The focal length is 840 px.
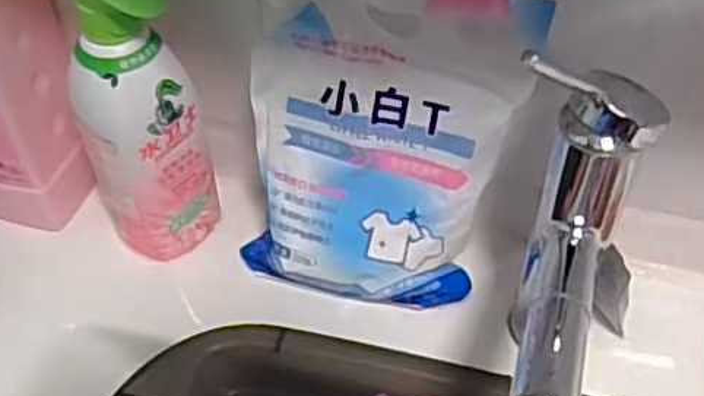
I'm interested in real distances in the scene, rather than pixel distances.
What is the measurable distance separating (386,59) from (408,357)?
0.18 m

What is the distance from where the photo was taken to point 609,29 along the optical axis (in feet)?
1.47

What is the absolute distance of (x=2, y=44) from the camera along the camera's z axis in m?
0.50

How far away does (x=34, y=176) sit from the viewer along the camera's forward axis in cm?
56.2

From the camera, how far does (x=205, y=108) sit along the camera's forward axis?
23.21 inches

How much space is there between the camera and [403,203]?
51.4 cm

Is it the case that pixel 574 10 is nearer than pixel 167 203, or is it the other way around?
pixel 574 10

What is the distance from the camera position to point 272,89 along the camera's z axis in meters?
0.51

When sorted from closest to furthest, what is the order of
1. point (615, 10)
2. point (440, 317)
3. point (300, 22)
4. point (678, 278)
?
point (615, 10) → point (300, 22) → point (440, 317) → point (678, 278)

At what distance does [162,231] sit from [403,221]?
167mm

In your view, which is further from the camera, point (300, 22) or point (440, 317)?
point (440, 317)

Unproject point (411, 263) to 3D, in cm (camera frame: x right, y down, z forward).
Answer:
(3.8, 4.2, 53.1)

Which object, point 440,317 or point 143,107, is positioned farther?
point 440,317

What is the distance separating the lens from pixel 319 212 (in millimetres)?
532

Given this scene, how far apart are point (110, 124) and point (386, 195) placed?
169 mm

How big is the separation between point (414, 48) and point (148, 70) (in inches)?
5.98

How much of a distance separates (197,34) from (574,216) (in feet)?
0.88

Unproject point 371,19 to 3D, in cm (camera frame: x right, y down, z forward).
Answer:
(1.1, -10.0, 47.5)

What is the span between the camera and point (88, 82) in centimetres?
49.0

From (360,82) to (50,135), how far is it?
0.723ft

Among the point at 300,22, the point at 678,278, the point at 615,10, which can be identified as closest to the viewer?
the point at 615,10

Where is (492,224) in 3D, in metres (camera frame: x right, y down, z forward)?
(0.101, 0.019, 0.595)

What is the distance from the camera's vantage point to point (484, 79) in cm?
47.5
